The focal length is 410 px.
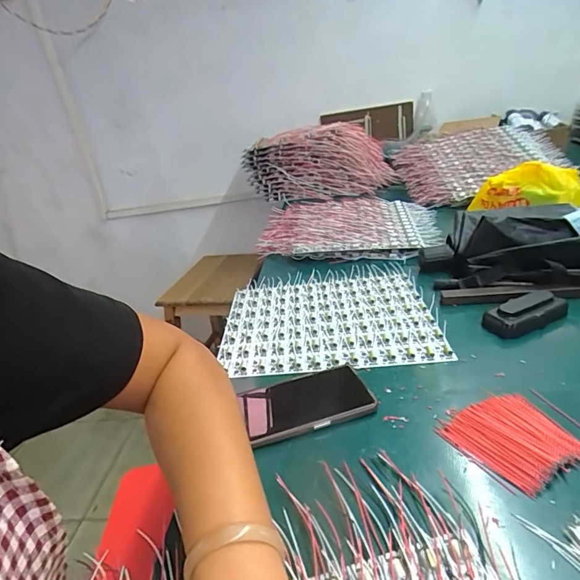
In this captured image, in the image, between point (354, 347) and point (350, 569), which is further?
point (354, 347)

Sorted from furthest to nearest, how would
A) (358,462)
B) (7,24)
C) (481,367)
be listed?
(7,24) > (481,367) > (358,462)

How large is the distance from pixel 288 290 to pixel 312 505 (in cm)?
39.7

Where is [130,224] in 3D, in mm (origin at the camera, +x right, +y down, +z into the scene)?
(-617, -254, 1583)

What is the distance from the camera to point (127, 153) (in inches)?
58.78

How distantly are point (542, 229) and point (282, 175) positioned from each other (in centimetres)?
75.1

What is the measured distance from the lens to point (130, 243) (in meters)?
1.59

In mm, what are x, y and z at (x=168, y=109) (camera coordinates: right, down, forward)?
(-427, -634, 1442)

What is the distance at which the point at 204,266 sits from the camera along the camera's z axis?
4.475 ft

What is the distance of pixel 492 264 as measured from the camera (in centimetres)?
61.3

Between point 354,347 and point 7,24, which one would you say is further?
point 7,24

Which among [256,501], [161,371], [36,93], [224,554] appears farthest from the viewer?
[36,93]

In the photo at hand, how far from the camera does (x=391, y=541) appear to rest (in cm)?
30.2

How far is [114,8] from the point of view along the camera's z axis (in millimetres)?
1236

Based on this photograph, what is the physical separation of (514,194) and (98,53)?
1295 mm

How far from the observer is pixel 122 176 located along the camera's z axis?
4.981 feet

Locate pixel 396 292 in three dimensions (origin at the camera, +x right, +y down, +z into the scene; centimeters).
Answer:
(16.6, 0.4, 63.8)

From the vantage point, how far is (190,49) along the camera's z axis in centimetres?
134.0

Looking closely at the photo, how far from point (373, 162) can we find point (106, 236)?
1.03m

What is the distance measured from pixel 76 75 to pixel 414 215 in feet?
3.89

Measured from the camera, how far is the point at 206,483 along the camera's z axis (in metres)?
0.27

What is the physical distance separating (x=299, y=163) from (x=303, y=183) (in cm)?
5.8

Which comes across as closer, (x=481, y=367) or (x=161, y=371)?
(x=161, y=371)
